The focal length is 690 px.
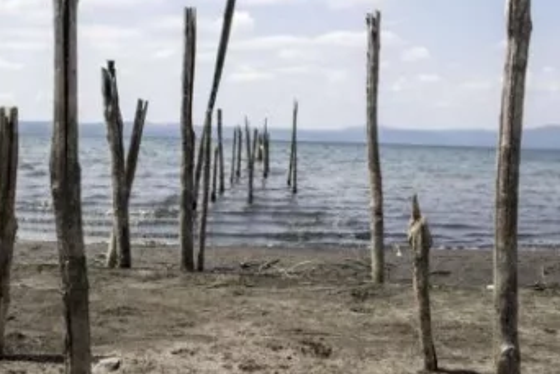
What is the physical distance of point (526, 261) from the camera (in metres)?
15.3

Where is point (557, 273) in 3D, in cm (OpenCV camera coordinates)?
(552, 171, 1395)

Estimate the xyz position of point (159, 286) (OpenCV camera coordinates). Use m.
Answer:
(-1.77, 1.46, 10.19)

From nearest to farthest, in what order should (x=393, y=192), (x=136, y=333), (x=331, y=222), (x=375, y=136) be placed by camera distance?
(x=136, y=333) < (x=375, y=136) < (x=331, y=222) < (x=393, y=192)

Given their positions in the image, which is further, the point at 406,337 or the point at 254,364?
the point at 406,337

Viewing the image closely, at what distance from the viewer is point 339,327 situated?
27.2 feet

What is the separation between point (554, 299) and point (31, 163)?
43.1 meters

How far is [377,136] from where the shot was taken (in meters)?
11.0

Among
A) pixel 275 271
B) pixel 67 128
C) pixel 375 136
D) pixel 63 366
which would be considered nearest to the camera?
pixel 67 128

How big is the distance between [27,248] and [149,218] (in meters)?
7.15

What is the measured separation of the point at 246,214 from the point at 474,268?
35.6 ft

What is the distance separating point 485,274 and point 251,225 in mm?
8864

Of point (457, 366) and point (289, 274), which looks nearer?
point (457, 366)

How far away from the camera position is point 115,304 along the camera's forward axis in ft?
29.5

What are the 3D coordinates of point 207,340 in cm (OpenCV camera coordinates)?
(-79, 165, 750)

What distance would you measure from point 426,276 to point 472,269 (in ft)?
24.8

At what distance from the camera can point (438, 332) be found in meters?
8.23

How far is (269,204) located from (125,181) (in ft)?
51.3

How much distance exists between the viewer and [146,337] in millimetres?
7596

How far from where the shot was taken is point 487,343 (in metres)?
7.82

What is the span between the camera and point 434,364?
6.82m

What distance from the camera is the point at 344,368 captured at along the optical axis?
22.2ft

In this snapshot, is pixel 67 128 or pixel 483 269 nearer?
pixel 67 128
